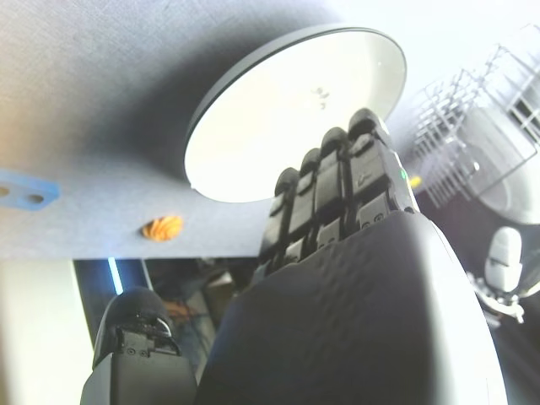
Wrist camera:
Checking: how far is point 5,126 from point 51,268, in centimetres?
46.6 cm
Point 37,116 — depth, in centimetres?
14.3 cm
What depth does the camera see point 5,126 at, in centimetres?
13.9 cm
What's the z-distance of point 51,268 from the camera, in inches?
19.2 in
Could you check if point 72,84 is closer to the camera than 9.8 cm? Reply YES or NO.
NO
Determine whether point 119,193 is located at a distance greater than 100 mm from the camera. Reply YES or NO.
YES
